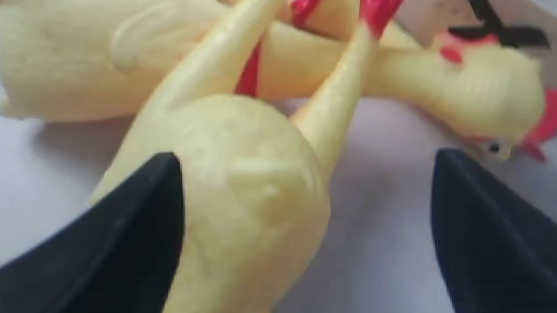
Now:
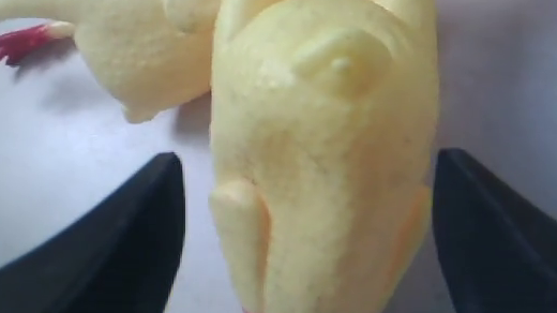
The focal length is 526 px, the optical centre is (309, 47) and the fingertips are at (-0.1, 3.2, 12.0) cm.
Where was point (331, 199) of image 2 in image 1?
[200, 300]
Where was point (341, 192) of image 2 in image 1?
[213, 298]
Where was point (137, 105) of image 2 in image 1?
[21, 104]
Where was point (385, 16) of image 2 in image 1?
[311, 155]
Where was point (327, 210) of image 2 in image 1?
[188, 306]
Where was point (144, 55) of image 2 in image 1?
[64, 68]
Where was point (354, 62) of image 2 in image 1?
[282, 195]
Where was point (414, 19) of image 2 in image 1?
[324, 159]
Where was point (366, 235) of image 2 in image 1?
out of view
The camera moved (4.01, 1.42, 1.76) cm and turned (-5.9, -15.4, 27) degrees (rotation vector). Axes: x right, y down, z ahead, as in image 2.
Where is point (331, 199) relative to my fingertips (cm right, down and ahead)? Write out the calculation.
Match in image 1: (200, 300)
Lens distortion: small
Without the rotation = (200, 300) rotated by (5.9, 15.4, -27) degrees = (449, 228)
Disparity in x = 449 - 331 = 118 px
Pixels from centre = 449 - 309 = 140 px
Depth = (focal length * move right - pixels from centre * move ahead) / disparity = (526 * 4.01 - 140 * 1.76) / 118 = (2109.26 - 246.4) / 118 = 1862.86 / 118 = 15.8 cm
Right of the camera = (x - centre x) * depth / focal length = (331 - 309) * 15.8 / 526 = 0.7 cm
Down from the camera = (y - centre y) * depth / focal length = (199 - 47) * 15.8 / 526 = 4.6 cm
From the fingertips = (right, down, depth) - fingertips = (0.7, 4.6, 15.8) - (-0.1, 3.2, 12.0) = (0.8, 1.4, 3.8) cm
Would the fingertips close on that exact spot? no
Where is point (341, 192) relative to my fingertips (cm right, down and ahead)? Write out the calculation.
Match in image 1: (213, 298)
Lens distortion: small
Without the rotation = (213, 298) rotated by (5.9, 15.4, -27) degrees = (460, 222)
Disparity in x = 460 - 341 = 119 px
Pixels from centre = 460 - 309 = 151 px
Depth = (focal length * move right - pixels from centre * move ahead) / disparity = (526 * 4.01 - 151 * 1.76) / 119 = (2109.26 - 265.76) / 119 = 1843.5 / 119 = 15.5 cm
Right of the camera = (x - centre x) * depth / focal length = (341 - 309) * 15.5 / 526 = 0.9 cm
Down from the camera = (y - centre y) * depth / focal length = (192 - 47) * 15.5 / 526 = 4.3 cm
From the fingertips = (right, down, depth) - fingertips = (0.9, 4.3, 15.5) - (-0.1, 3.2, 12.0) = (1.0, 1.1, 3.5) cm
Would the fingertips close on that exact spot? no
